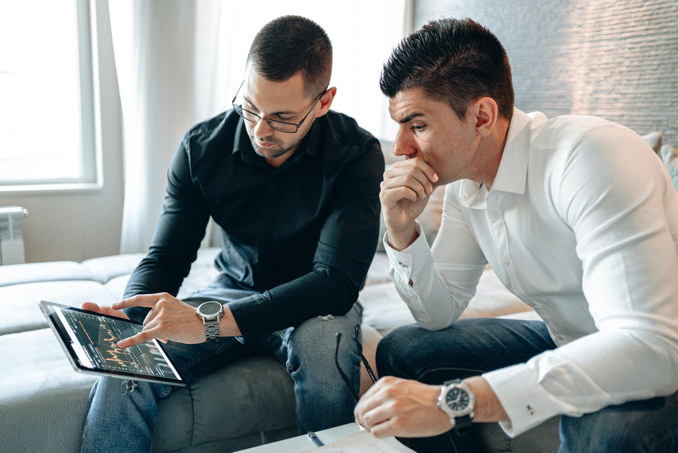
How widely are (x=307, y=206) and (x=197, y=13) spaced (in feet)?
5.20

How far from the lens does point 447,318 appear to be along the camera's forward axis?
1300 millimetres

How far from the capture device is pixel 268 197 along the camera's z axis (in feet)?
4.73

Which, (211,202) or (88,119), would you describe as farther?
(88,119)

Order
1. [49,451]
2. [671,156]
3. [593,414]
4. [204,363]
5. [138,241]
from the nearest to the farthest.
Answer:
1. [593,414]
2. [49,451]
3. [204,363]
4. [671,156]
5. [138,241]

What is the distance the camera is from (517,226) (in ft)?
3.64

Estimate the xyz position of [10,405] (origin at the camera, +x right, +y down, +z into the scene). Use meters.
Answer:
(-0.69, 0.38, 1.11)

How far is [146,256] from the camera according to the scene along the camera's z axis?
1.48 meters

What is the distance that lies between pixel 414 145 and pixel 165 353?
0.69 metres

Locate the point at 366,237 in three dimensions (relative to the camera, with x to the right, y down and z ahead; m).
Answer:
(0.07, 0.03, 1.34)

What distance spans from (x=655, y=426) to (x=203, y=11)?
2.49 meters

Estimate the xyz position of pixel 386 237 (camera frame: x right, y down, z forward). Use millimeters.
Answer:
(111, 25, 1224)

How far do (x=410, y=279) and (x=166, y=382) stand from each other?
1.84 feet

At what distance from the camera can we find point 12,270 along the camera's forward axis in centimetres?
196

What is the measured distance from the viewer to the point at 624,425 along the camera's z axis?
0.78m

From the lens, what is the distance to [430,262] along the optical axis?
121 centimetres

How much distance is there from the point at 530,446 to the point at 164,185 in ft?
6.73

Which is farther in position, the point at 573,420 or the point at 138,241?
the point at 138,241

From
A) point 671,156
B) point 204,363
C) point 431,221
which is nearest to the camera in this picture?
point 204,363

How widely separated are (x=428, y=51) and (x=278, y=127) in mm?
438

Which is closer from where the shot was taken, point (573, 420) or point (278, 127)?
point (573, 420)

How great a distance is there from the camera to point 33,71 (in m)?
2.59

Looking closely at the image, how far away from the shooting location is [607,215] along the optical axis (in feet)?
2.79
